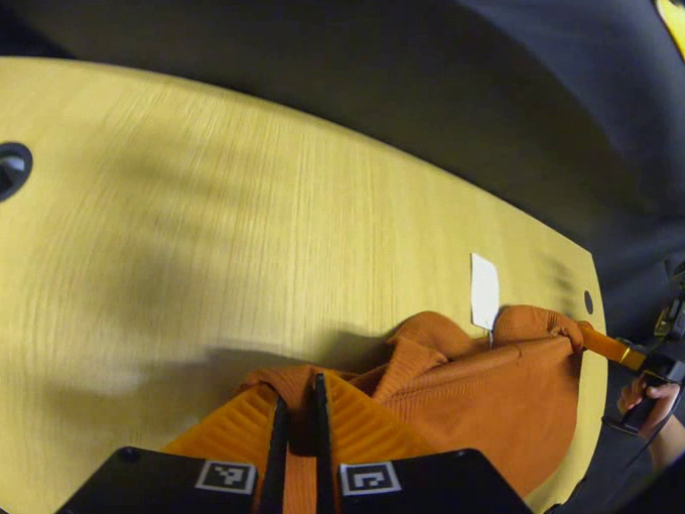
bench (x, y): <155, 260>
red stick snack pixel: Not in frame.
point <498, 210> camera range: 42 cm.
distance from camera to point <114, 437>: 13 cm.
